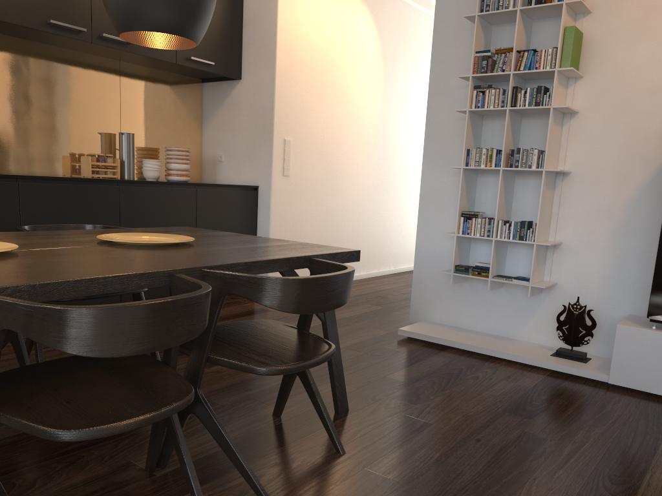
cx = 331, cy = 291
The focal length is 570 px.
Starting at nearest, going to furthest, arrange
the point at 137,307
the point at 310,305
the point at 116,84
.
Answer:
the point at 137,307 < the point at 310,305 < the point at 116,84

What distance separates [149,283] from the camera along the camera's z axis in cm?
153

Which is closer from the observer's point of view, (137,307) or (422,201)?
(137,307)

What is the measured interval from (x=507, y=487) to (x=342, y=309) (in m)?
2.62

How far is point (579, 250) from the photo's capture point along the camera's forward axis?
323cm

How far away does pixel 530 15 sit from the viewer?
10.4ft

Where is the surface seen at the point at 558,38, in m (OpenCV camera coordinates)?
(1.27, -1.40, 3.17)

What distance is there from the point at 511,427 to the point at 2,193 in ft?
9.42

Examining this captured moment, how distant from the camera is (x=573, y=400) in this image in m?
2.68

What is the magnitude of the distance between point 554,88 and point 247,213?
2.50 metres

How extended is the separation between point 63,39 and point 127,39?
1970 millimetres

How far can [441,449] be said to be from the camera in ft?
6.87

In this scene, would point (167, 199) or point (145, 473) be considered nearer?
point (145, 473)

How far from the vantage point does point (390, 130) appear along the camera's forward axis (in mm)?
5858

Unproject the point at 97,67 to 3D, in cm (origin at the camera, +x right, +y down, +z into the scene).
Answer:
(-170, -163, 417)

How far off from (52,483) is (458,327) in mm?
2636

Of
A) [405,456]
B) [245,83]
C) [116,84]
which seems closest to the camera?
[405,456]

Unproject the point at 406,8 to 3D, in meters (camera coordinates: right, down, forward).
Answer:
(0.76, -2.84, 5.74)

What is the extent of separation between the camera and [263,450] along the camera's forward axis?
2012 millimetres

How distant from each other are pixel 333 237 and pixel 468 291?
1967 mm

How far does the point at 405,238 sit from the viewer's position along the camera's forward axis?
6445 mm

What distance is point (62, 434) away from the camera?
1199mm

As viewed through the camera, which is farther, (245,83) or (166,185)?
(245,83)
